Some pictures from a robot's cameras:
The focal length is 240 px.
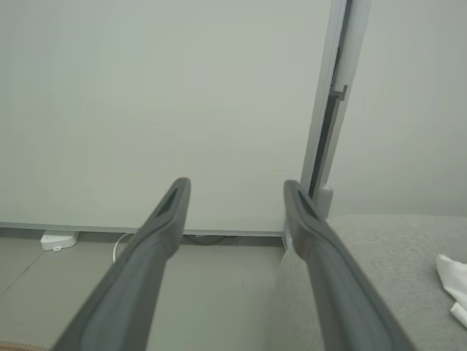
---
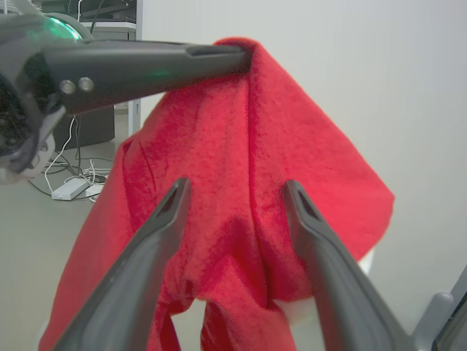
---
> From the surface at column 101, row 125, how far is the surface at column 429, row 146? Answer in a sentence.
The real-world distance between the surface at column 101, row 125 and the surface at column 429, row 146 is approximately 2.201 meters.
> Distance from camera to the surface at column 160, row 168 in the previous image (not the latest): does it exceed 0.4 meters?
Yep.
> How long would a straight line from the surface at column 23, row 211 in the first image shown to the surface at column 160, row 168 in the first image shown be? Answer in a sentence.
A straight line from the surface at column 23, row 211 in the first image shown to the surface at column 160, row 168 in the first image shown would be 0.451 meters long.
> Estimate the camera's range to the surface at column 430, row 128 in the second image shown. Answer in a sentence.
The distance from the camera to the surface at column 430, row 128 in the second image shown is 0.463 meters.
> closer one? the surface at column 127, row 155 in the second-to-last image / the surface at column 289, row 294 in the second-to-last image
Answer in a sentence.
For the surface at column 127, row 155 in the second-to-last image versus the surface at column 289, row 294 in the second-to-last image, closer to the camera is the surface at column 289, row 294 in the second-to-last image.
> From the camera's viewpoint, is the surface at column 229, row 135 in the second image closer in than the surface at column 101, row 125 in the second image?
Yep.
